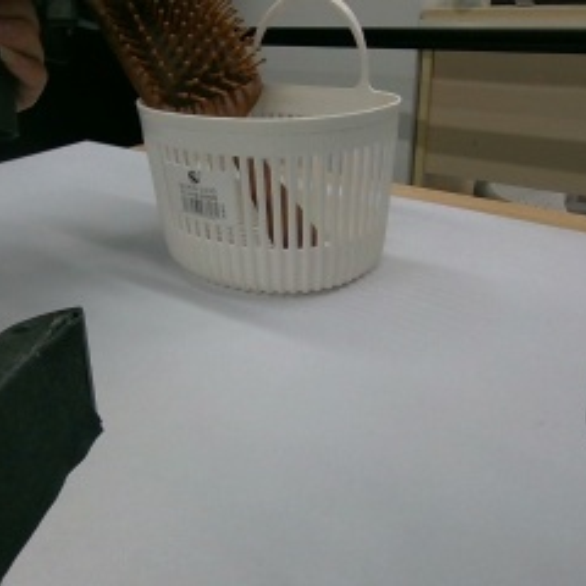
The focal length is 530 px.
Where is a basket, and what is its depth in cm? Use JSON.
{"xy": [272, 179], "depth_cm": 27.1}
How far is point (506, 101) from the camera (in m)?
1.323
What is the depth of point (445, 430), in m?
0.210
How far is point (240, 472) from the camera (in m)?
0.194
